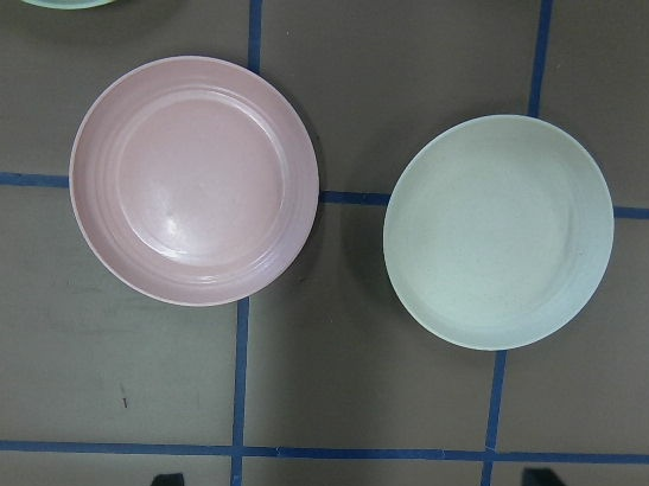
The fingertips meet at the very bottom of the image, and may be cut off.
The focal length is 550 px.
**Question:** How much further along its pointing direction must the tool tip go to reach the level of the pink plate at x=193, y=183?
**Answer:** 325 millimeters

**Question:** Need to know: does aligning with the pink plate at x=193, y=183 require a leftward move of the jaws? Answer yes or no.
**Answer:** yes

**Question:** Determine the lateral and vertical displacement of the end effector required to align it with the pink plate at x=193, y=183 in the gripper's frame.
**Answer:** left 110 millimeters and up 113 millimeters

